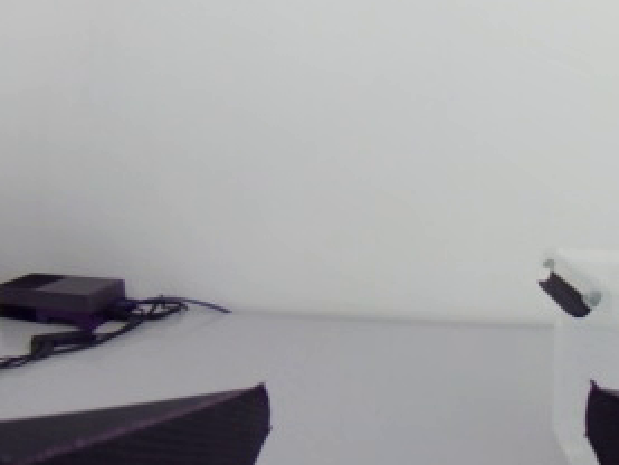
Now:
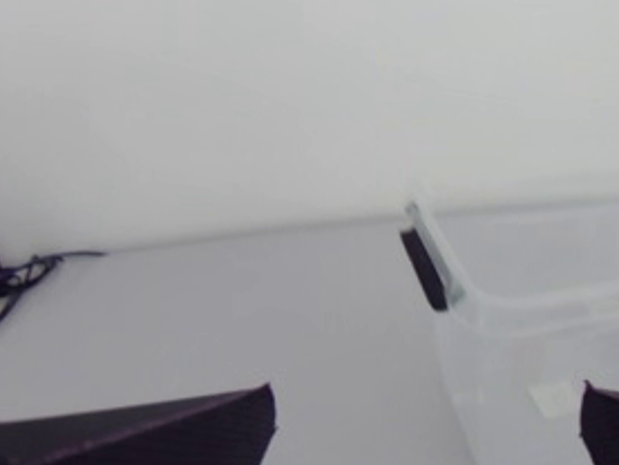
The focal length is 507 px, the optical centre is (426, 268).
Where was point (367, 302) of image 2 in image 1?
[484, 377]
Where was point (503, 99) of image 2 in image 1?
[616, 221]
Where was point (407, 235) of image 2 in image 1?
[546, 282]
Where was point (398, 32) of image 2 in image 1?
[530, 151]
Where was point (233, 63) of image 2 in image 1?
[384, 159]
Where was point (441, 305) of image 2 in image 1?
[582, 311]
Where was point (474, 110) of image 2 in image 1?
[591, 229]
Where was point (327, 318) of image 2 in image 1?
[446, 384]
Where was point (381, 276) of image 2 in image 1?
[497, 361]
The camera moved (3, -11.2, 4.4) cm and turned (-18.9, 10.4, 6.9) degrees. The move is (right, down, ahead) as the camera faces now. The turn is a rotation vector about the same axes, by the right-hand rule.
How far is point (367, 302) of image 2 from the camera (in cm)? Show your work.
In image 1: (484, 377)
Lens distortion: small
Corrected for the turn = (484, 377) rotated by (18.9, -10.4, -6.9) degrees = (393, 206)
Shift in y = 206 - 302 = -96 px
Pixels from centre = 206 - 268 = -62 px
Depth = (focal length * move down - pixels from centre * move ahead) / shift = (507 * (-11.2) - (-62) * 4.4) / (-96) = (-5678.4 - (-272.8)) / (-96) = -5405.6 / (-96) = 56.3 cm
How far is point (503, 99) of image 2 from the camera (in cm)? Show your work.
In image 1: (616, 221)
Lens distortion: too large to triangulate
Depth by eye ≈ 70.2 cm
